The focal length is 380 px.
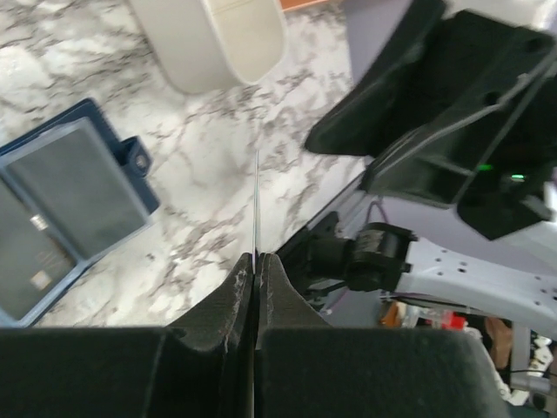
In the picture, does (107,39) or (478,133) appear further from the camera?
(107,39)

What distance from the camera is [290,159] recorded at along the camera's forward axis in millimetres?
530

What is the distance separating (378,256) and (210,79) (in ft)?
0.979

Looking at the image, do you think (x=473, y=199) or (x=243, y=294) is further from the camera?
(x=473, y=199)

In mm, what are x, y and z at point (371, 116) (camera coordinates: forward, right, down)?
(215, 53, -53)

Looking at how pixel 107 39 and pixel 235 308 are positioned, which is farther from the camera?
pixel 107 39

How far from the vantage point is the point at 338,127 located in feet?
0.653

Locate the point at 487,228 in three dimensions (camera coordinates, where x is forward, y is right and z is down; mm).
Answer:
(326, 182, 17)

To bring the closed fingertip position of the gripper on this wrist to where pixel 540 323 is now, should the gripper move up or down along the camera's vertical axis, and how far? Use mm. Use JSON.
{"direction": "down", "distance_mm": 110}

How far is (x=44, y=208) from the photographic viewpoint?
25.1 centimetres

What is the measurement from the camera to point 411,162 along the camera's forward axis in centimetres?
18.9

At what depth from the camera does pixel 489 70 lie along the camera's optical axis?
19.1cm

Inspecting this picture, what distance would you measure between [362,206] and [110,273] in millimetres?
540

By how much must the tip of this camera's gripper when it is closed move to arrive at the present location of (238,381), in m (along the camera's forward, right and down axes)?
(-0.089, 0.001, 0.007)

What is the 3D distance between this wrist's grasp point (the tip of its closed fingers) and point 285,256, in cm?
37.9

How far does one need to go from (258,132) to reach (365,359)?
44.8cm

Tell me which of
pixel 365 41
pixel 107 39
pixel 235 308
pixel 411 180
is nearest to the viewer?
pixel 235 308

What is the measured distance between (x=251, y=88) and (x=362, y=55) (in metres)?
0.350

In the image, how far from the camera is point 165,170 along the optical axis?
0.350m

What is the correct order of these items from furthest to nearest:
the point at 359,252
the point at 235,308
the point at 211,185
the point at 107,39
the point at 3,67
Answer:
1. the point at 359,252
2. the point at 211,185
3. the point at 107,39
4. the point at 3,67
5. the point at 235,308

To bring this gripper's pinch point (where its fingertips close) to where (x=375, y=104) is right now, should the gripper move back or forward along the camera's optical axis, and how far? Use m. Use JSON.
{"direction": "forward", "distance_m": 0.062}

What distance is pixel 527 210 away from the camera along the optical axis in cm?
30.3

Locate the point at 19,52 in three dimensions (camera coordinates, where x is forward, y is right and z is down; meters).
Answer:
(0.247, -0.171, -0.103)

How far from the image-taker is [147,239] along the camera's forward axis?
33.6cm

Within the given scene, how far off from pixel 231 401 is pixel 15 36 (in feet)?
0.940

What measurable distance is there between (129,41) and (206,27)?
0.246 ft

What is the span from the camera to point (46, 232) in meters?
0.253
